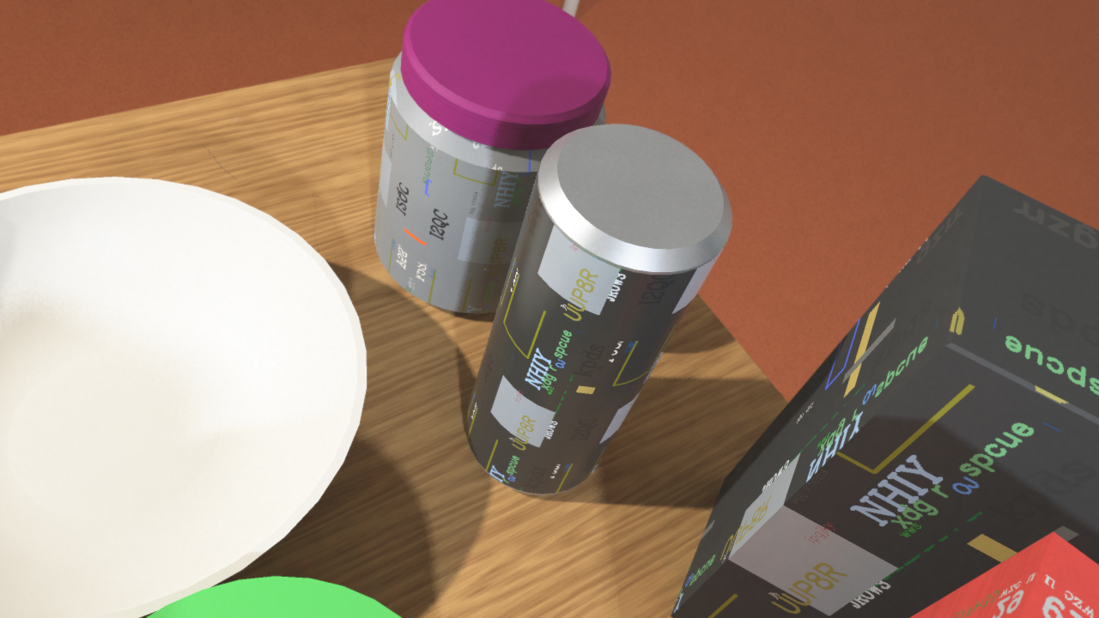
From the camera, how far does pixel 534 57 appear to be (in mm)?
295

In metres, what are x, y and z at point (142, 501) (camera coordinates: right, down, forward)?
(-0.129, 0.061, 0.277)

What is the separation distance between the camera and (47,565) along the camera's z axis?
255mm

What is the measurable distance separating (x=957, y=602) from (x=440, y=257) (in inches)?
8.30

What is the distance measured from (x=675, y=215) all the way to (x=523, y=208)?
3.68 inches

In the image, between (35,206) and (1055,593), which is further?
(35,206)

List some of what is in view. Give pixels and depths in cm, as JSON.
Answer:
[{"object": "jar", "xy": [476, 138], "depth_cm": 28.2}]

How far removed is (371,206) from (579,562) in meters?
0.177

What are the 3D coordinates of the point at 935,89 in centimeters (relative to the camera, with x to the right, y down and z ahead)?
(88.0, -50.0, 198.8)

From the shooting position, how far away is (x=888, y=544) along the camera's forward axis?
0.722 feet

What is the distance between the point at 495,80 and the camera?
0.930 ft

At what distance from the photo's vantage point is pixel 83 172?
0.356m

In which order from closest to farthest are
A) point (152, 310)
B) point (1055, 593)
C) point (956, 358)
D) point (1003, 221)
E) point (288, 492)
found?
point (1055, 593) → point (956, 358) → point (1003, 221) → point (288, 492) → point (152, 310)

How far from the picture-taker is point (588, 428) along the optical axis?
274mm

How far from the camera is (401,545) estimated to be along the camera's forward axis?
292 millimetres

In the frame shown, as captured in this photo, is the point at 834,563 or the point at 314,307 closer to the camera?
the point at 834,563

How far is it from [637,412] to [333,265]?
0.448 feet

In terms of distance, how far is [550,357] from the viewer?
247 mm
